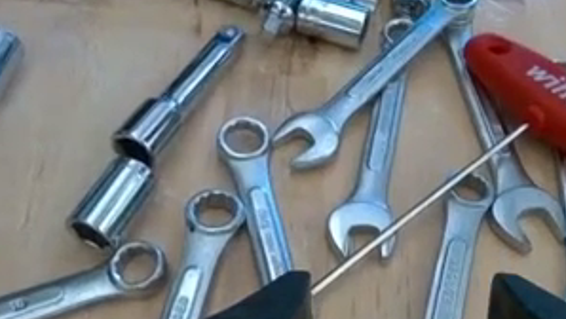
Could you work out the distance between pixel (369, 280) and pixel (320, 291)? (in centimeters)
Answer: 1.6
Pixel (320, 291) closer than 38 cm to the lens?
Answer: Yes
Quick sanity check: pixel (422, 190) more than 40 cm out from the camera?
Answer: No
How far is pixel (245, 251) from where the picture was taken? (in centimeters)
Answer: 19.0
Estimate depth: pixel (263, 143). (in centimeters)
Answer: 21.0
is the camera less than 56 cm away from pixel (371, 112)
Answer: Yes
